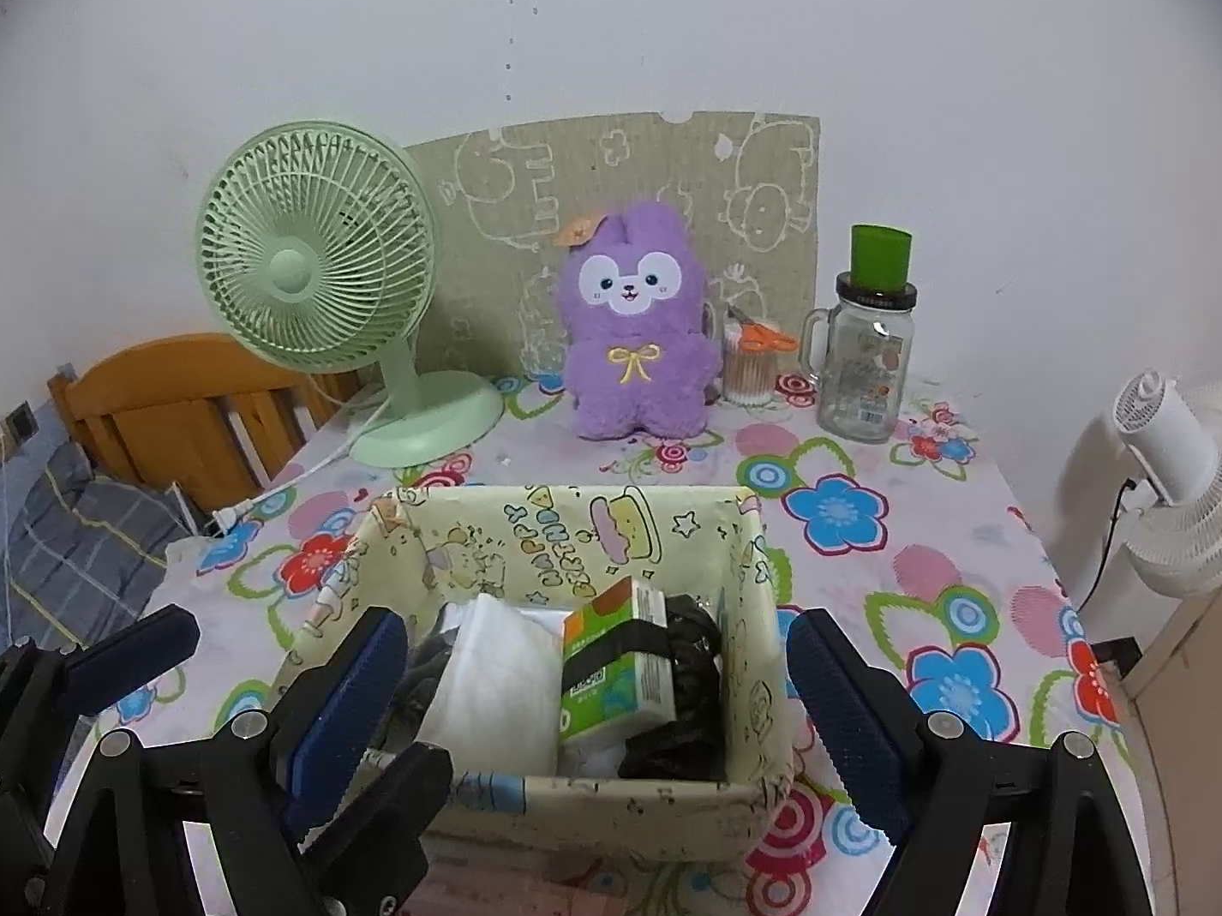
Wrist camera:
**Question:** If this image had been mistakenly mirrored left-to-right, on which side of the green desk fan would the purple plush bunny appear, right or left?
**Answer:** Left

**Question:** Answer true or false: the green desk fan is to the left of the purple plush bunny.
**Answer:** True

